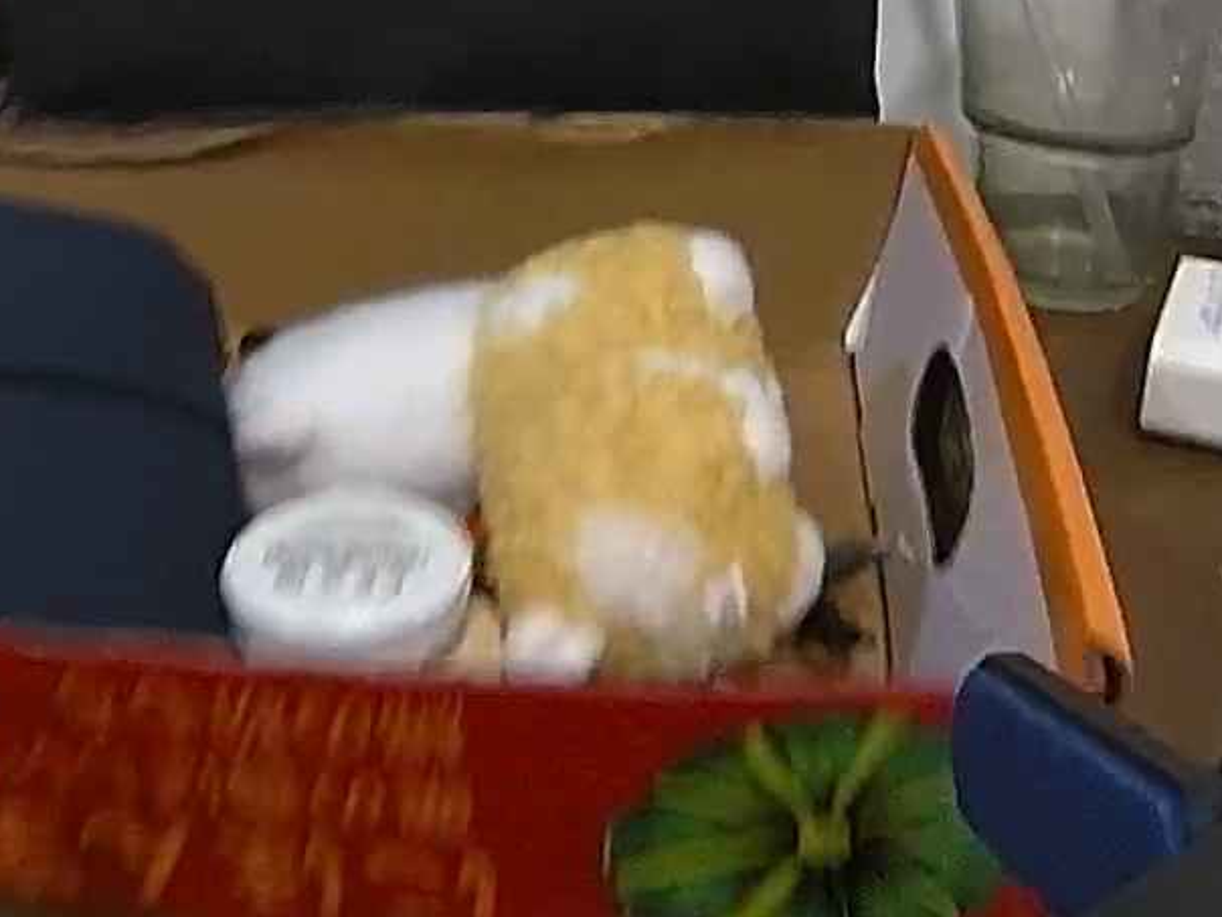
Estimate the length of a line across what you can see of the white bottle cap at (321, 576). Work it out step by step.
Actual span ≈ 4.1 cm
Opposite edges: (221, 576), (472, 576)
Apparent span = 472 - 221 = 251 px
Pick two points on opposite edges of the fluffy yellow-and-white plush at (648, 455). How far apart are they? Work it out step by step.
Actual span ≈ 5.4 cm
Opposite edges: (481, 479), (789, 435)
Apparent span = √((789 - 481)² + (479 - 435)²) = 311 px
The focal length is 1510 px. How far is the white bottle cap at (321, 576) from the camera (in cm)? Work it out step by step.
Distance from the camera = focal length · actual span / apparent span = 1510 · 4.1 / 251 = 24.7 cm
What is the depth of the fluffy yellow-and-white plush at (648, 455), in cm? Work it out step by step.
Distance from the camera = focal length · actual span / apparent span = 1510 · 5.4 / 311 = 26.2 cm
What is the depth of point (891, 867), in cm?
19.8
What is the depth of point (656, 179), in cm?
39.8
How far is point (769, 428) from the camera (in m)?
0.250
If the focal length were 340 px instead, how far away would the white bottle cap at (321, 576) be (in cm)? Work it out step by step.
Distance from the camera = focal length · actual span / apparent span = 340 · 4.1 / 251 = 5.6 cm
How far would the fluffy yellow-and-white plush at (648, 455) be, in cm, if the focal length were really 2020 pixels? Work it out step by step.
Distance from the camera = focal length · actual span / apparent span = 2020 · 5.4 / 311 = 35.1 cm
